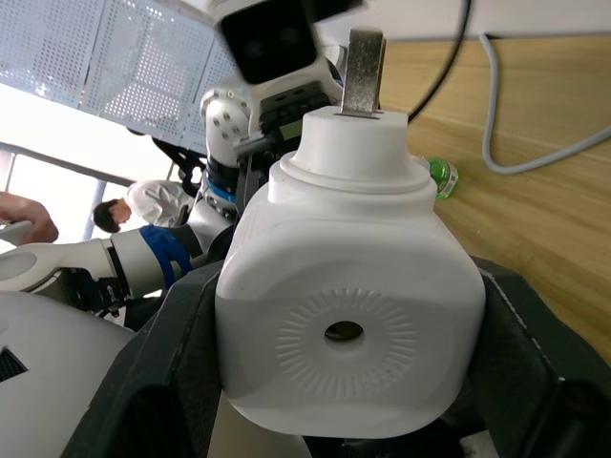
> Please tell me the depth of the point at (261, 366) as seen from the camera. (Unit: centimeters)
8.1
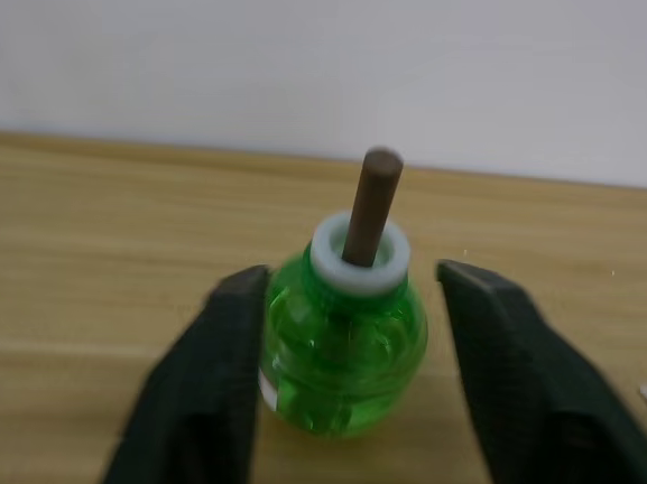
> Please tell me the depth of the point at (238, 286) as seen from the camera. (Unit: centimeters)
7.8
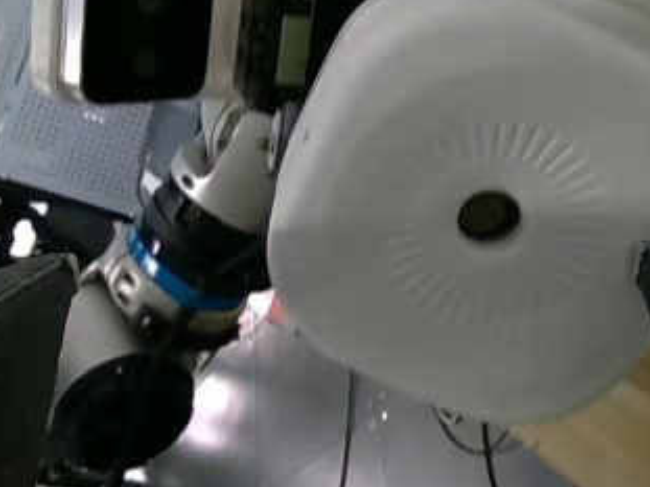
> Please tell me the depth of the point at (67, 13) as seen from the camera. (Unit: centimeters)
20.9
